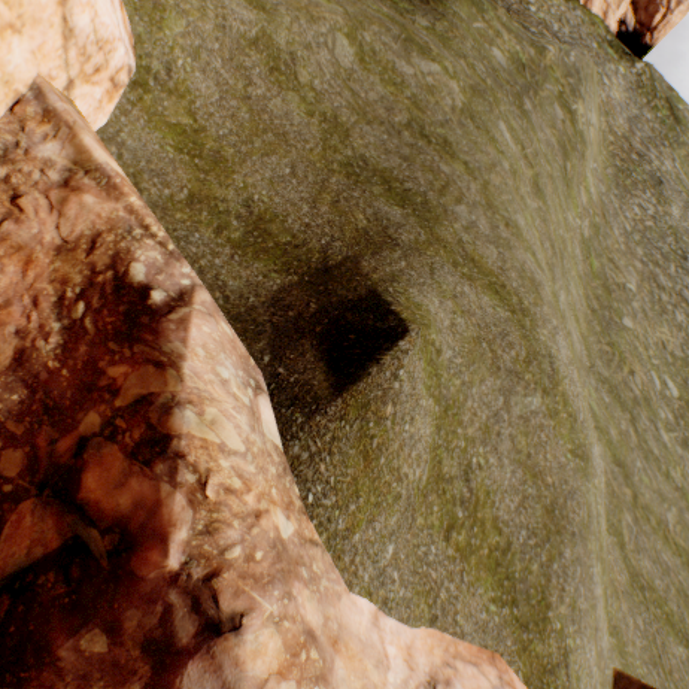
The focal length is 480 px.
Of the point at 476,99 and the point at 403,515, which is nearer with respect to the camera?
the point at 403,515

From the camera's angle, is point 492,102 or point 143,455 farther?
point 492,102

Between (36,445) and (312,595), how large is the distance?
10.5 ft

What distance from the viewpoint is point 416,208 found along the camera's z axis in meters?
10.3

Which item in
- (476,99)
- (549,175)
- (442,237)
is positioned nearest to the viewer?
(442,237)

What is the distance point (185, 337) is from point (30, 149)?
3.06 m

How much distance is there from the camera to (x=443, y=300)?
28.6ft

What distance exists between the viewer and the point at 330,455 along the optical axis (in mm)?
6242

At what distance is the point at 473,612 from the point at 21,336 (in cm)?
699

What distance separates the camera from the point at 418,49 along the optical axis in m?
14.9

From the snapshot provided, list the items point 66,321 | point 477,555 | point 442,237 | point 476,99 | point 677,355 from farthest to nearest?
point 677,355
point 476,99
point 442,237
point 477,555
point 66,321

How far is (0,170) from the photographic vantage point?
5309mm

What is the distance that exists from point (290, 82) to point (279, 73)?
0.98ft

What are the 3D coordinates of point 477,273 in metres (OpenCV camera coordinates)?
(2.80, -1.52, 10.06)

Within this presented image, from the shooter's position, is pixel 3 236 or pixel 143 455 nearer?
pixel 143 455

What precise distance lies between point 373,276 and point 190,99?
4987 millimetres

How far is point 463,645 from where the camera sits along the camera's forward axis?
22.7ft

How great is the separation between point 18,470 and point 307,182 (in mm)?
7052

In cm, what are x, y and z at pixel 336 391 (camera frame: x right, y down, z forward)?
(-12, 62, 656)

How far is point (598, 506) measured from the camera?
417 inches

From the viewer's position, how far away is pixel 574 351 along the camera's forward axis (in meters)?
16.0

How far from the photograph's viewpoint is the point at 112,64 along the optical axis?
23.6 feet

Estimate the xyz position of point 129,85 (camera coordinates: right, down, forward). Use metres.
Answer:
(-3.79, -4.56, 7.95)
